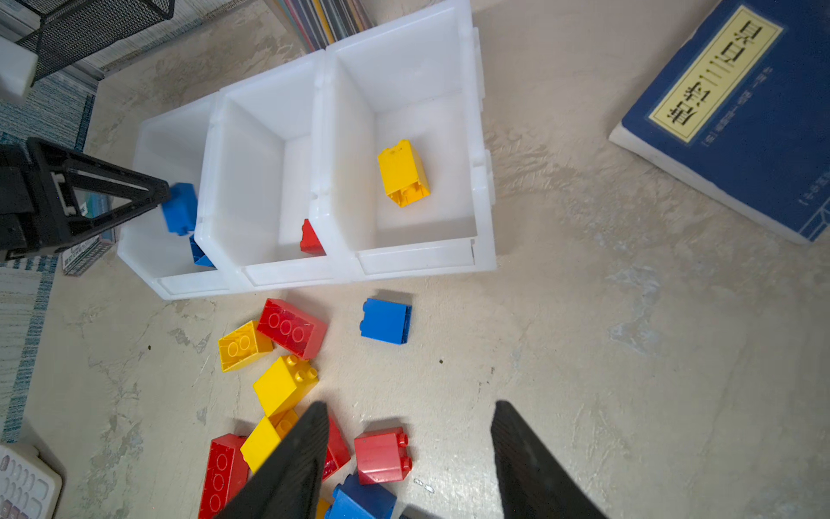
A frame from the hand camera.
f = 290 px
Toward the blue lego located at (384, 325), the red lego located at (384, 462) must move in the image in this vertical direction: up.
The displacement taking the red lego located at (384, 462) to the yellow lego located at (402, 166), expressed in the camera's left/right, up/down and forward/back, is 1.3cm right, 22.3cm up and 1.7cm forward.
